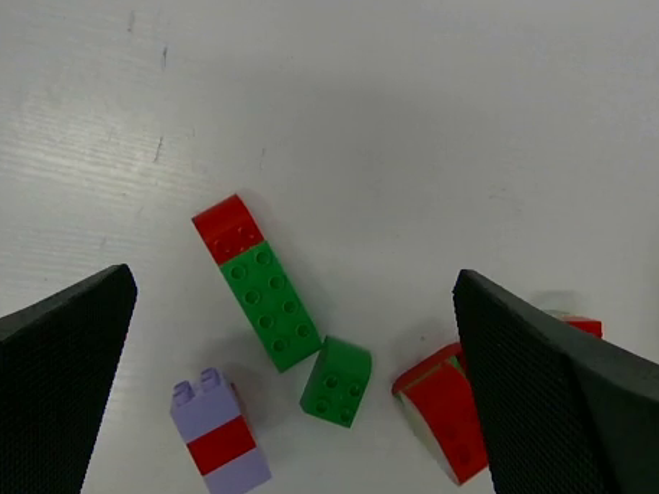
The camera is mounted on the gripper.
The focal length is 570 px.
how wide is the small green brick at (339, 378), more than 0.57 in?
yes

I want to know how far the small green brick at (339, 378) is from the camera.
That's 13.7 in.

